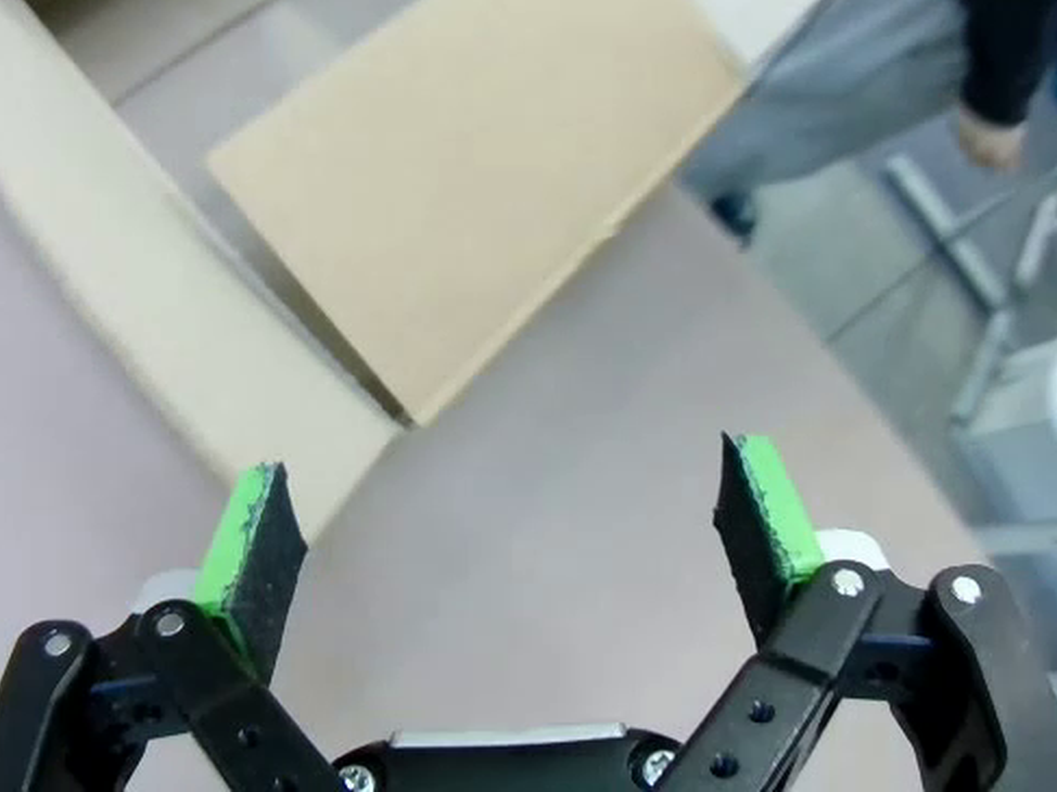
How wide does the cardboard located at (446, 172) measure?

4.8in.

